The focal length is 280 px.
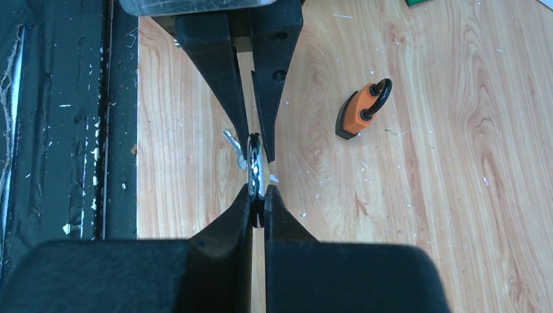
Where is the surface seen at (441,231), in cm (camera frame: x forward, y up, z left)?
(28.0, -7.7, -16.9)

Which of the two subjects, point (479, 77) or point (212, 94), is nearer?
point (212, 94)

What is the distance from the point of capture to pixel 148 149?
0.247 metres

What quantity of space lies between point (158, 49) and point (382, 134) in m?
0.236

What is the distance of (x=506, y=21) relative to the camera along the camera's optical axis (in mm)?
347

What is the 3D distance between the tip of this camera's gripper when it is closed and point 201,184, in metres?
0.116

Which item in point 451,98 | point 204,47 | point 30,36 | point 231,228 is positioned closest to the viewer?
point 231,228

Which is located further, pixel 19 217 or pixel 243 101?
pixel 19 217

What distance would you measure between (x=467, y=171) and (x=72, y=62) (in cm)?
40.6

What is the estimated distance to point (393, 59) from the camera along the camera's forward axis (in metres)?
0.308

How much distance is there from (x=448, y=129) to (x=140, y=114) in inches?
12.43

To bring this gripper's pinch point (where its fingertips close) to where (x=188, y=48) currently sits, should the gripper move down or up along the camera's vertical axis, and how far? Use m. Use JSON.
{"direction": "up", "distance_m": 0.064}

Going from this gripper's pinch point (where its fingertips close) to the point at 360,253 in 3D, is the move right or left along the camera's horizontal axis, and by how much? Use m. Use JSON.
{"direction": "right", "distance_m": 0.016}

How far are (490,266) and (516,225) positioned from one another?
5.5 cm

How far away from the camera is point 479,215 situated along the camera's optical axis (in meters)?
0.291

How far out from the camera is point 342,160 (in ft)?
0.906

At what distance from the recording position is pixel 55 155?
0.766ft

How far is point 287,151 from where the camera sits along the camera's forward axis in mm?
269

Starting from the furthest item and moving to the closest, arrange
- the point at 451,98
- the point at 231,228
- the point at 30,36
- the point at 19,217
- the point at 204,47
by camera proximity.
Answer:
the point at 451,98, the point at 30,36, the point at 19,217, the point at 204,47, the point at 231,228

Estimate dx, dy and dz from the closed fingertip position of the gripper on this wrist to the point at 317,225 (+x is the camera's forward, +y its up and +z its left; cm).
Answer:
(11.1, -4.6, -4.6)

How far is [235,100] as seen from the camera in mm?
162

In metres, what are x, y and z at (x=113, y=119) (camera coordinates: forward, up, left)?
(0.267, 0.034, 0.154)

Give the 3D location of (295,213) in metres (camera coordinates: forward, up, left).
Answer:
(0.259, -0.054, -0.020)

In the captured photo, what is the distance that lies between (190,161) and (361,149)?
0.545 feet

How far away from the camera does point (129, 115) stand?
26.7 centimetres

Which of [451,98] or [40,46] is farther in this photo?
[451,98]

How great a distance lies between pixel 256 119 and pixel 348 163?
0.100m
